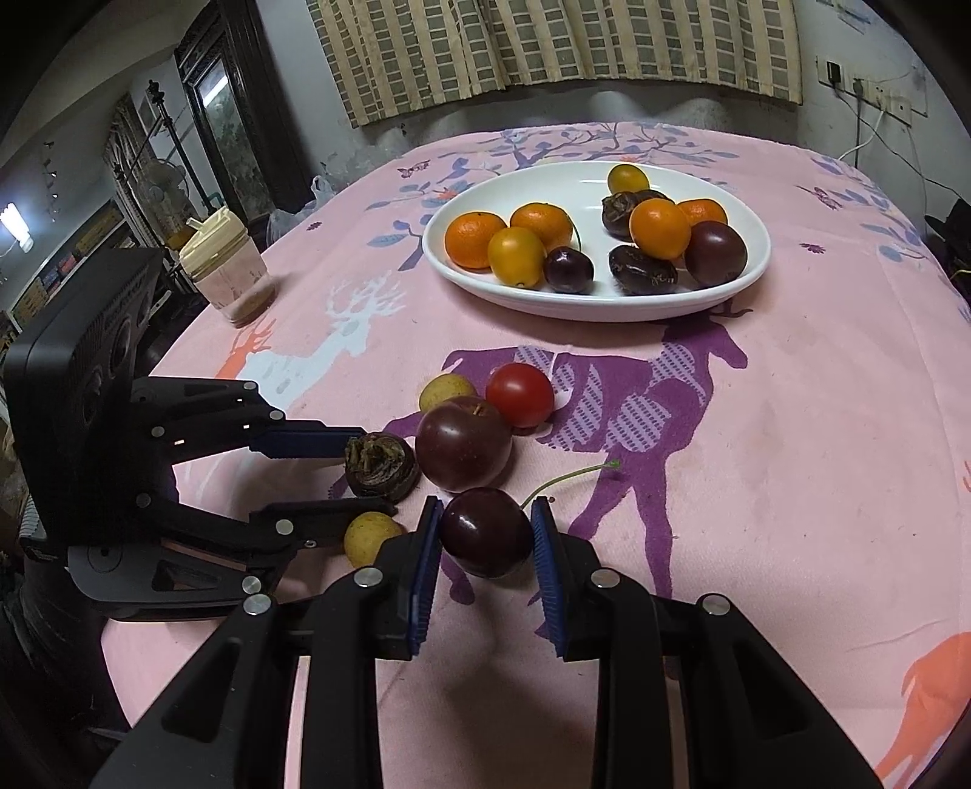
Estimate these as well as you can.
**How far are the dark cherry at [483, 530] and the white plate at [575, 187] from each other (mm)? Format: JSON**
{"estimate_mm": 334}

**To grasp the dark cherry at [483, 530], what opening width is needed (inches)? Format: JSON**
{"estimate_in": 1.2}

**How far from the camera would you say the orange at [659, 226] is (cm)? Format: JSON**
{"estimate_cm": 16.6}

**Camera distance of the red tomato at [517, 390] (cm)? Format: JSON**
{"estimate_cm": 15.7}

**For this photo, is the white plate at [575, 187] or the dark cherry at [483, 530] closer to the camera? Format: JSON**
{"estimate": "dark cherry"}

